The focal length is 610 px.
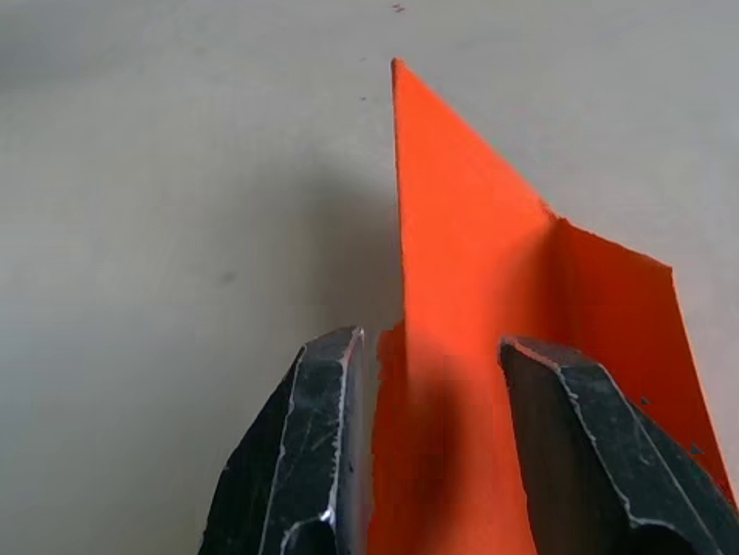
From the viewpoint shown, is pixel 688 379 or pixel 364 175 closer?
pixel 688 379

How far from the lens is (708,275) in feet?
0.491

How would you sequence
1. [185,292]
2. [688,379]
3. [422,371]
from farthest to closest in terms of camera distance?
[185,292]
[688,379]
[422,371]

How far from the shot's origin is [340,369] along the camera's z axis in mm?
78

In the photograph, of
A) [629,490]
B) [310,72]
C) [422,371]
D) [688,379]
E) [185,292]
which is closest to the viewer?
[629,490]

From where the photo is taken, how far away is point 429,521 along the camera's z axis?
0.299 feet

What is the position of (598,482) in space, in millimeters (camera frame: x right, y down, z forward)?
(24, 22, 63)

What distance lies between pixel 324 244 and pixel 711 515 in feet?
0.430

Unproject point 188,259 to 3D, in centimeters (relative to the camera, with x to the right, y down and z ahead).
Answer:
(-5.3, -0.5, 18.1)

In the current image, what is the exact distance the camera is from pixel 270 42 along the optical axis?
0.237 meters

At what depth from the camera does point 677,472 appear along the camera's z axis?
0.206ft

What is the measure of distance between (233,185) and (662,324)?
132mm

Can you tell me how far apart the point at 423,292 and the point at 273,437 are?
0.048m

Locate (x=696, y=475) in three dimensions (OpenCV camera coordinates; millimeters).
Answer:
(35, 21, 63)

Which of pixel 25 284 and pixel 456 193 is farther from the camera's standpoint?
pixel 25 284

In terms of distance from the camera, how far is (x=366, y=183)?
18.7 cm

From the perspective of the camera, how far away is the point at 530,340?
0.318 feet

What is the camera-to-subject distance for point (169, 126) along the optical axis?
0.217m

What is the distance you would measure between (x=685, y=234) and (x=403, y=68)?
3.41 inches

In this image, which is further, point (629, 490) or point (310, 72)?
point (310, 72)

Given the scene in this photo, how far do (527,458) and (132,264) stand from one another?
13.7cm

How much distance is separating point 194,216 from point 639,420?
0.153m

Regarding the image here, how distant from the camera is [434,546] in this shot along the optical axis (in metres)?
0.090
